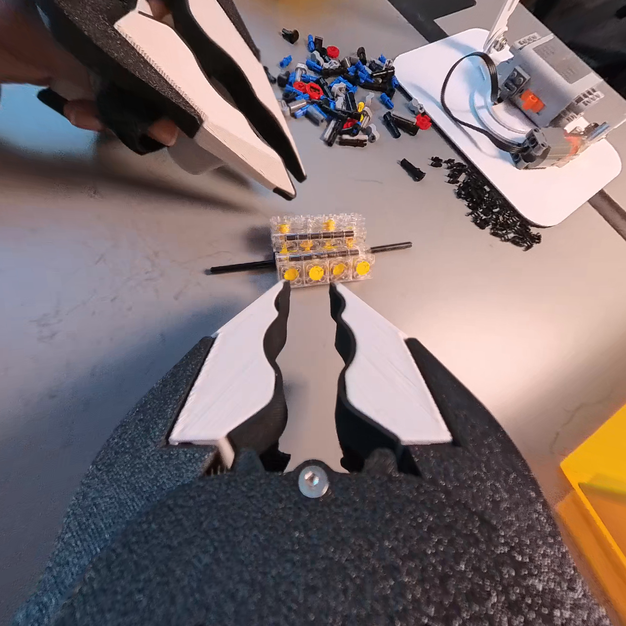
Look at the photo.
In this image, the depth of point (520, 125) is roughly 25.3 cm.
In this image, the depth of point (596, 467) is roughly 15.5 cm.
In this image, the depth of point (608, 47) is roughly 160.7 cm.
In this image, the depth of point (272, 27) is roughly 25.7 cm.
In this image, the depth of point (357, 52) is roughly 25.9 cm.
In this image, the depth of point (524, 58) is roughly 23.4 cm.
